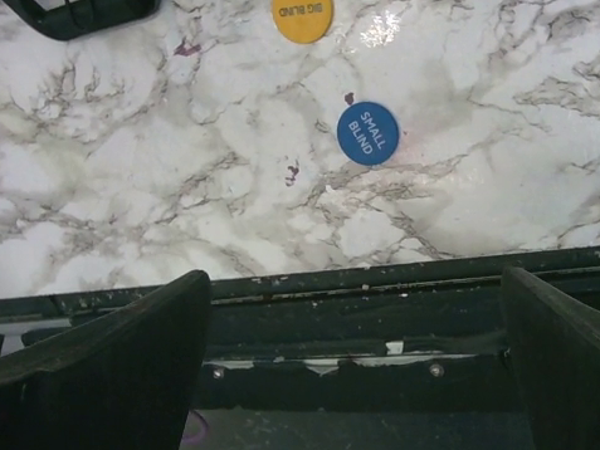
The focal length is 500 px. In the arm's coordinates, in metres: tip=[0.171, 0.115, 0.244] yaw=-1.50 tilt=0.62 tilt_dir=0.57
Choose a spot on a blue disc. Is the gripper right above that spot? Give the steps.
Blue disc: at (366, 126)
Going straight down, the gripper lands at: (473, 143)
Offset right in the picture ≈ -0.081 m
Offset up in the picture ≈ 0.010 m
Picture right, in the arm's axes = (cos(yaw), sin(yaw)) = (cos(-1.50), sin(-1.50)) = (0.071, -0.997)
Picture up, in the arm's axes = (-sin(yaw), cos(yaw)) = (0.997, 0.071)
Move = offset right * picture right + offset up * picture up = -0.081 * (0.071, -0.997) + 0.010 * (0.997, 0.071) = (0.004, 0.081) m
Goal = tip + move = (0.171, 0.115) + (0.004, 0.081) = (0.175, 0.196) m
Length of the move = sqrt(0.004^2 + 0.081^2) = 0.081 m
Lined up (within 0.02 m)? 0.081 >= 0.02, so no
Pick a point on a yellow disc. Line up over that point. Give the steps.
Yellow disc: at (302, 0)
Going straight down, the gripper lands at: (473, 143)
Offset right in the picture ≈ -0.126 m
Offset up in the picture ≈ 0.100 m
Picture right, in the arm's axes = (cos(yaw), sin(yaw)) = (cos(-1.50), sin(-1.50)) = (0.071, -0.997)
Picture up, in the arm's axes = (-sin(yaw), cos(yaw)) = (0.997, 0.071)
Move = offset right * picture right + offset up * picture up = -0.126 * (0.071, -0.997) + 0.100 * (0.997, 0.071) = (0.091, 0.133) m
Goal = tip + move = (0.171, 0.115) + (0.091, 0.133) = (0.262, 0.248) m
Length of the move = sqrt(0.091^2 + 0.133^2) = 0.161 m
Lined up before moving (within 0.02 m)? 0.161 >= 0.02, so no
